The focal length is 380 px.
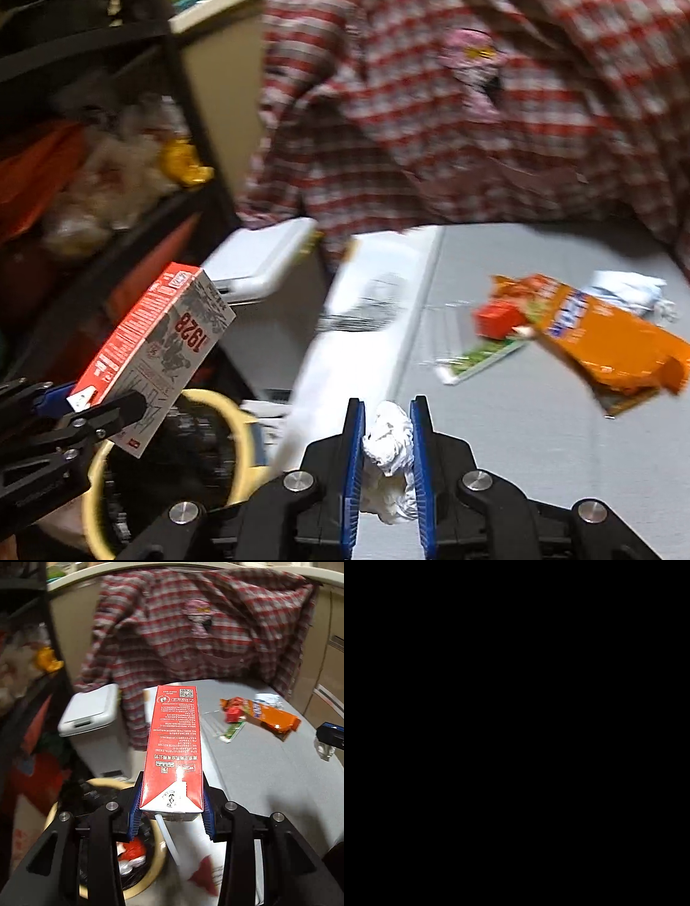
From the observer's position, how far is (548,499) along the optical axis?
22.4 centimetres

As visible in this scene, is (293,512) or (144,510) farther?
(144,510)

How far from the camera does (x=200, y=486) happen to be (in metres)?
0.41

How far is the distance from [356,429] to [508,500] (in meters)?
0.05

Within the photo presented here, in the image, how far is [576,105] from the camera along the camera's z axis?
367mm

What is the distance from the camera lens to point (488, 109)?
0.49 meters

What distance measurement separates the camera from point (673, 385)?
246mm

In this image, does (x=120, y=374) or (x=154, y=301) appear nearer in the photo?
(x=120, y=374)

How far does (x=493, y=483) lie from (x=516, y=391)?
292 mm

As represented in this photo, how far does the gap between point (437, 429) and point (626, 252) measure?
0.39 metres

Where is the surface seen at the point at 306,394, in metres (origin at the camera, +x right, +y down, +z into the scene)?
(-0.043, 0.125, 0.401)

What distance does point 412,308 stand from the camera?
1.505 ft

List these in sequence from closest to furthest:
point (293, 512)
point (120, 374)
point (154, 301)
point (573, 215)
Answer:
point (293, 512) < point (120, 374) < point (154, 301) < point (573, 215)

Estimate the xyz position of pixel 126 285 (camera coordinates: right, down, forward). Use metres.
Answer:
(-0.362, -0.001, 0.548)

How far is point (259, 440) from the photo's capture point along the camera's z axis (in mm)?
392

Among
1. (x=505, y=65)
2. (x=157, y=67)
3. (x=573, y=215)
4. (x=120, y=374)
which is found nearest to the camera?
(x=120, y=374)

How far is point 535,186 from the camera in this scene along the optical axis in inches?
19.29

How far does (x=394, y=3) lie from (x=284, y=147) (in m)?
0.32

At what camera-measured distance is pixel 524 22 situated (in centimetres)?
36.0

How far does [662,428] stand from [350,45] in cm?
66.8

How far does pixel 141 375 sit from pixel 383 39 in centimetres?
58.2

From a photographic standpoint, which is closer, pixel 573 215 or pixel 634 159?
pixel 634 159

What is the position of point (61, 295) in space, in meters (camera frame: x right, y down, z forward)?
(-0.441, 0.010, 0.463)
